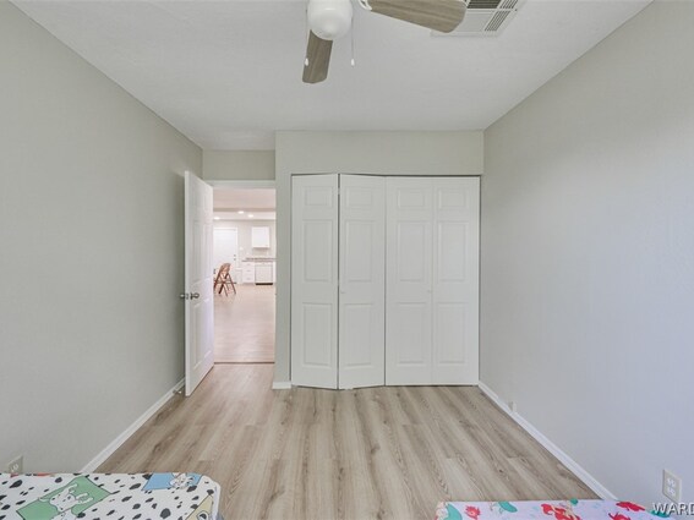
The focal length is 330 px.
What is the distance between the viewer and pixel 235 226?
1181cm

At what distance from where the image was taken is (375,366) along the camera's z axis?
3.28m

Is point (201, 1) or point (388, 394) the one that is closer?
point (201, 1)

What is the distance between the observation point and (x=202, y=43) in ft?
5.93

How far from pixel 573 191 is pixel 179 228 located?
3.21 meters

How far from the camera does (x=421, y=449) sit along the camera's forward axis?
2277 millimetres

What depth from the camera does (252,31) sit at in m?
1.72

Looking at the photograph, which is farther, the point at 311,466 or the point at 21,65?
the point at 311,466

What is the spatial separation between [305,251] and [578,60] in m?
2.37

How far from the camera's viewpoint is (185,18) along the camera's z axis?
161 cm

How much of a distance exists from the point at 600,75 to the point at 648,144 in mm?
535

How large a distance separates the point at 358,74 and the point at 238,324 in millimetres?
4706

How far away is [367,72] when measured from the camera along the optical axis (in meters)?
2.15

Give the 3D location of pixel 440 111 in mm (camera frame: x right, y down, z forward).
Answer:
(760, -1221, 2792)

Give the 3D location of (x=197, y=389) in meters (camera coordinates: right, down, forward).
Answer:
(-1.43, 1.24, 3.13)

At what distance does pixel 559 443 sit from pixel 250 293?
8.57 meters

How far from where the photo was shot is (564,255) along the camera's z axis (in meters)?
2.19

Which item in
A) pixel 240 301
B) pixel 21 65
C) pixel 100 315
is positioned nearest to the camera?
pixel 21 65

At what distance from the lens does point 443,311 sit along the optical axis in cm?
332

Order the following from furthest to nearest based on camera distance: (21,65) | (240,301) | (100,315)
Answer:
(240,301)
(100,315)
(21,65)

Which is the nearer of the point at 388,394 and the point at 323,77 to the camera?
the point at 323,77

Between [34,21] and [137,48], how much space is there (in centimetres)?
44

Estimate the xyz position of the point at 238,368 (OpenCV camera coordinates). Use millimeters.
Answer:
(-1230, 1223, 3693)
